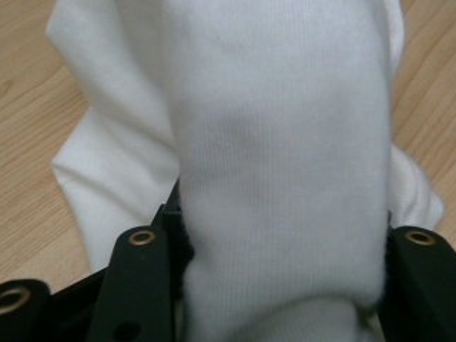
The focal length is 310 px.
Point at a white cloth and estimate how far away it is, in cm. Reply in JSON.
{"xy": [240, 86], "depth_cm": 6.0}
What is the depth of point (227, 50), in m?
0.061
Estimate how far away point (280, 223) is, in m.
0.060
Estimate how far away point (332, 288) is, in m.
0.061
